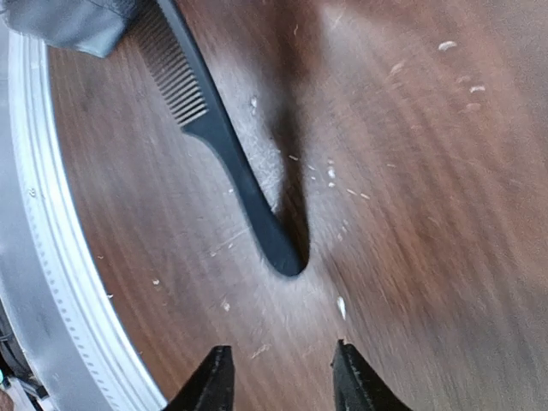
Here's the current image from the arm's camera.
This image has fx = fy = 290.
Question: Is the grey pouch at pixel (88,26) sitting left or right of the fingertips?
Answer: left

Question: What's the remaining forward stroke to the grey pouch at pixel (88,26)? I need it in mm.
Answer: 106 mm

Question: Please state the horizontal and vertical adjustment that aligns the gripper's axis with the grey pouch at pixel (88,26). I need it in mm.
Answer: left 124 mm and up 137 mm

